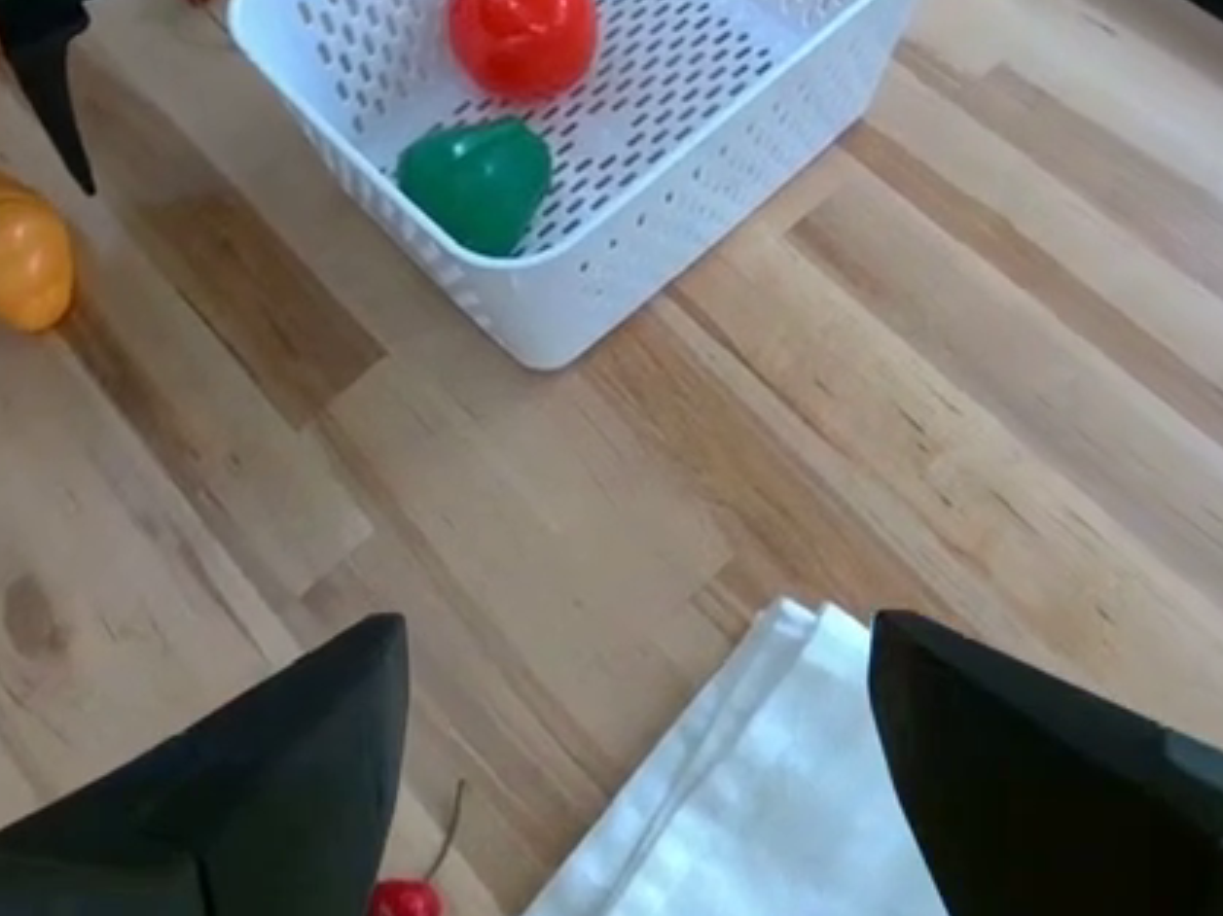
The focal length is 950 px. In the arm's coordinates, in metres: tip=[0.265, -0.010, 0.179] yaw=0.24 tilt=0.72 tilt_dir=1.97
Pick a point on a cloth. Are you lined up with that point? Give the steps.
Cloth: pixel (745, 835)
Spot straight below the gripper: (681, 766)
Offset right in the image ≈ 0.017 m
Offset up in the image ≈ -0.019 m
Image right, in the arm's axes = (cos(yaw), sin(yaw)) = (cos(0.24), sin(0.24)) = (0.971, 0.238)
Image up, in the arm's axes = (-sin(yaw), cos(yaw)) = (-0.238, 0.971)
Move = offset right × image right + offset up × image up = 0.017 × (0.971, 0.238) + (-0.019) × (-0.238, 0.971) = (0.021, -0.014) m
New position = tip + move = (0.265, -0.010) + (0.021, -0.014) = (0.286, -0.024) m
Distance to move = √(0.021² + (-0.014)²) = 0.025 m
Lined up (within 0.02 m)? 0.025 ≥ 0.02, so no
